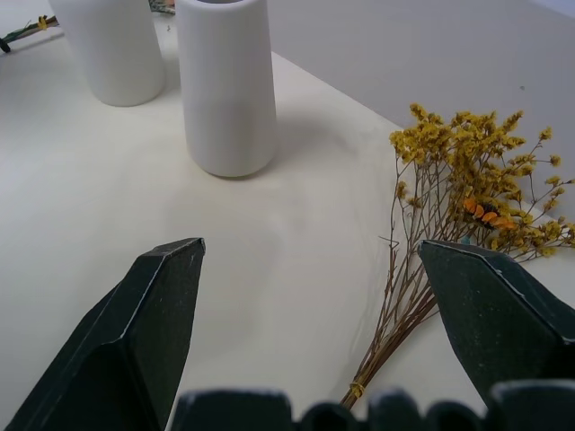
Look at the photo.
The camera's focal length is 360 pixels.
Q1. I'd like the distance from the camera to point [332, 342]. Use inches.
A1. 9.3 in

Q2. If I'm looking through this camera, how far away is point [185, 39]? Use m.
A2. 0.223 m

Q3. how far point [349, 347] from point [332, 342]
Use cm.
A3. 1.1 cm

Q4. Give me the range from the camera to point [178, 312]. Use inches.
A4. 3.2 in

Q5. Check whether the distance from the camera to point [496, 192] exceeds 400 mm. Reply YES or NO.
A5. NO

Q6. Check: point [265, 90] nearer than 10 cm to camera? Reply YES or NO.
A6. NO

